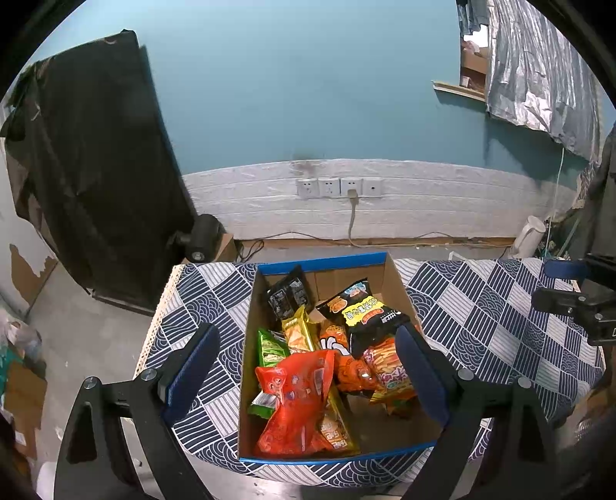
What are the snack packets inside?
The snack packets are inside an open cardboard box with blue edges.
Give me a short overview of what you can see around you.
A table covered with a dark blue and white patterned cloth holds an open box of colourful snack bags, with dark robot gripper parts in the foreground. Behind it is a light blue wall with a white brick-patterned strip along the bottom and a row of sockets. A tall item draped in black stands on the left, and a silvery sheet hangs near the opening on the upper right.
Estimate the real-world distance between the spot at column 500, row 247 and the point @ column 389, row 369. Answer in millimeters. A rough figure will do.
About 1204 mm
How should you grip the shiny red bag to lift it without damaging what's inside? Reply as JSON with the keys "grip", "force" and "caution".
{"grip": "pinch the loose wrapper near the top edge", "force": "light", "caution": "avoid squeezing the middle, as the contents may crush or the bag may burst"}
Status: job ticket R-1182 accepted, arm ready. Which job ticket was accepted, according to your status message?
The accepted job ticket is R-1182.
